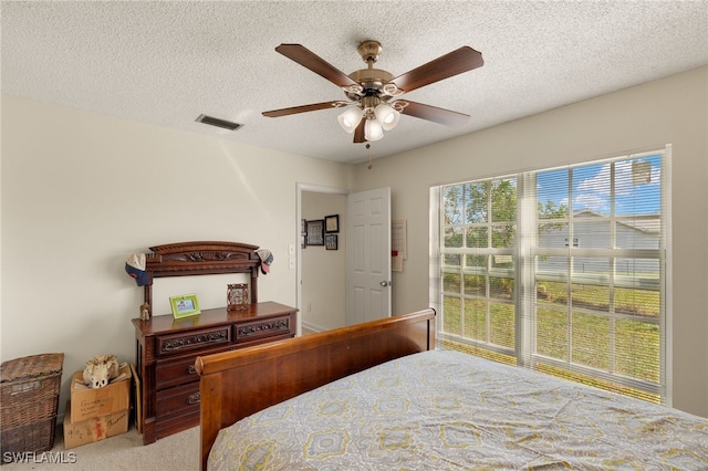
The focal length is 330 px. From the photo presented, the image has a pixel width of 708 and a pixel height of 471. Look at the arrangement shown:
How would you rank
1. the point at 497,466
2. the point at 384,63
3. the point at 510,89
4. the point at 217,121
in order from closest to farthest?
the point at 497,466 < the point at 384,63 < the point at 510,89 < the point at 217,121

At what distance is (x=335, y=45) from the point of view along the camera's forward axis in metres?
1.82

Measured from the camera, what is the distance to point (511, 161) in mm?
3000

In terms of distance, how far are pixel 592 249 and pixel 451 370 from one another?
1.63 m

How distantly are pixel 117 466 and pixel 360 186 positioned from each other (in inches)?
143

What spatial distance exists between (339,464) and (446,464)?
0.34 m

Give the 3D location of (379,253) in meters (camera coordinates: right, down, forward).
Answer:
(0.31, 0.22, 4.02)

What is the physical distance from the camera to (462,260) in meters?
3.48

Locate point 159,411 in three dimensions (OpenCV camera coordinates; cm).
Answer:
(-143, 130, 246)

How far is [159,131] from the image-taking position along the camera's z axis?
121 inches

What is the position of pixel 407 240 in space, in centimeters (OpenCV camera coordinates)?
(63, 6, 391)

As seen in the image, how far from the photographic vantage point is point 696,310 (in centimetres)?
208

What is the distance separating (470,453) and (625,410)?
830mm

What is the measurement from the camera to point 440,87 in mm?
2303

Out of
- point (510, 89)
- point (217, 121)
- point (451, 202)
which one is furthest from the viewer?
point (451, 202)

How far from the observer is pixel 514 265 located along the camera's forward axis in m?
3.02

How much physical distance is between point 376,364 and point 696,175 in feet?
7.63

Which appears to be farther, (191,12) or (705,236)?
(705,236)

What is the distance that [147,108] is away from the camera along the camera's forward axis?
269cm

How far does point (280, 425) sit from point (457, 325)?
2.58 m

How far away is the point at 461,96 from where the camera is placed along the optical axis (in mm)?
2451

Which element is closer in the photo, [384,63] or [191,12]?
[191,12]

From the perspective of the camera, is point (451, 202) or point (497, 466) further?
point (451, 202)
